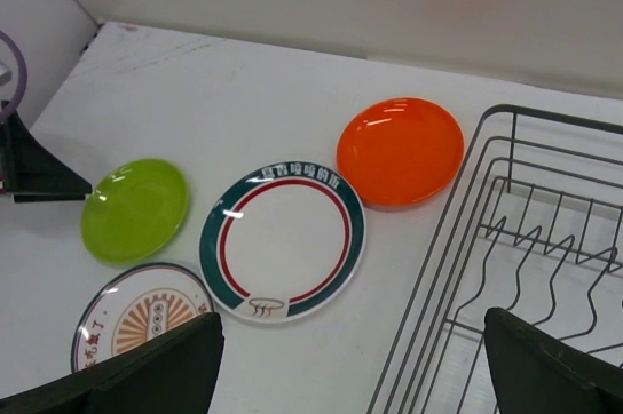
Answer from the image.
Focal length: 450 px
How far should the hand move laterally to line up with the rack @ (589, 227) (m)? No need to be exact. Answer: Laterally, the rack @ (589, 227) lies away from the gripper tips by 0.24 m right.
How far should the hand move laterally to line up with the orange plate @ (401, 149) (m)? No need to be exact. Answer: Laterally, the orange plate @ (401, 149) lies away from the gripper tips by 0.05 m right.
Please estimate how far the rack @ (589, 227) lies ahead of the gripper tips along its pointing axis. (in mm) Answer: The rack @ (589, 227) lies ahead of the gripper tips, along the gripper axis, by 250 mm.
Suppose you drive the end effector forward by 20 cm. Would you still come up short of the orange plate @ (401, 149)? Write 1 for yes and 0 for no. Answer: 1
